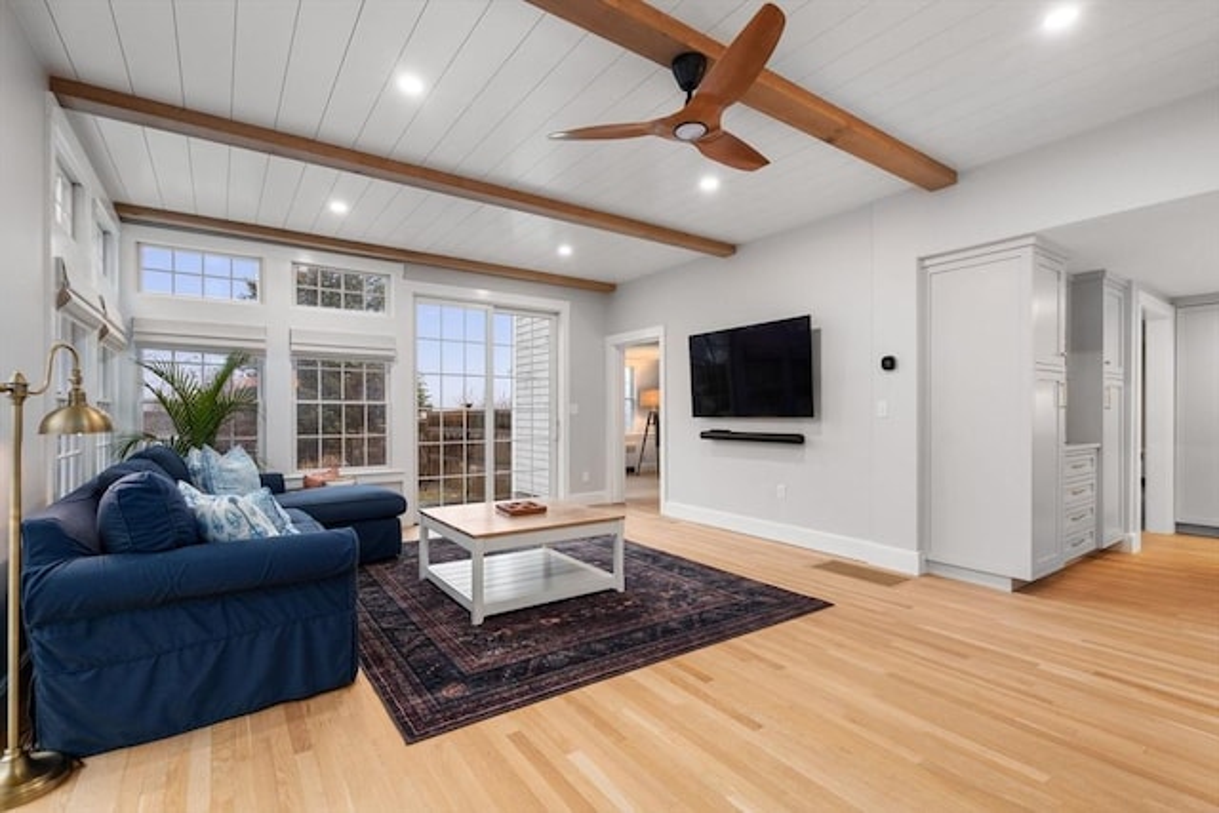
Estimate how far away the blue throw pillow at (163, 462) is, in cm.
344.7
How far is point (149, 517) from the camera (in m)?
2.04
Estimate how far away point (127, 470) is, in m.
2.87
